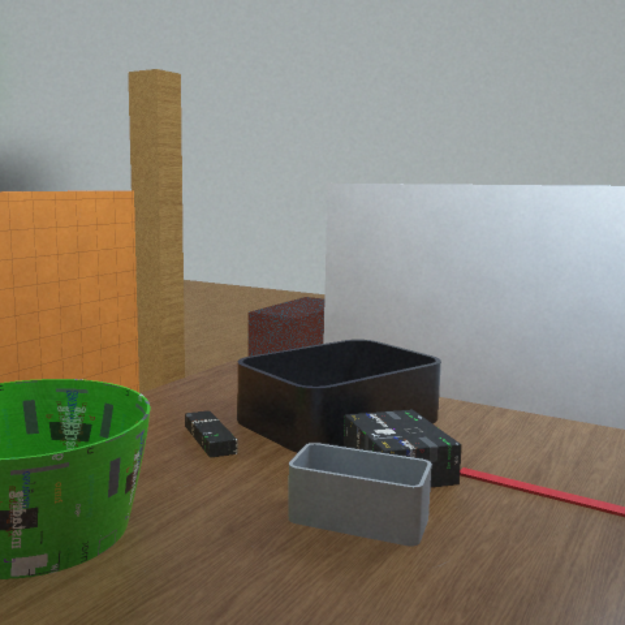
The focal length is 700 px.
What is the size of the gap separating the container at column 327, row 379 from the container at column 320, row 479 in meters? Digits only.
0.098

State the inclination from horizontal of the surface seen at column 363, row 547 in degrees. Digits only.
0

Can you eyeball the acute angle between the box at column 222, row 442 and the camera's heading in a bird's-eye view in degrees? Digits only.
25

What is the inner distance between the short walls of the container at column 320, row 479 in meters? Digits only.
0.111

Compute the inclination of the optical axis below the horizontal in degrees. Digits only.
11

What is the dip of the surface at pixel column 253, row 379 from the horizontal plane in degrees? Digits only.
90

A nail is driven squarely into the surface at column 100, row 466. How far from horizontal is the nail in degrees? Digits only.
10

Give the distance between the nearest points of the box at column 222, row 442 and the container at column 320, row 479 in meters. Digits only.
0.123

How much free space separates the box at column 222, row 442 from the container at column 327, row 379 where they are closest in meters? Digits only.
0.034

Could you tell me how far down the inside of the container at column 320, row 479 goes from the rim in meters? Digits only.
0.049

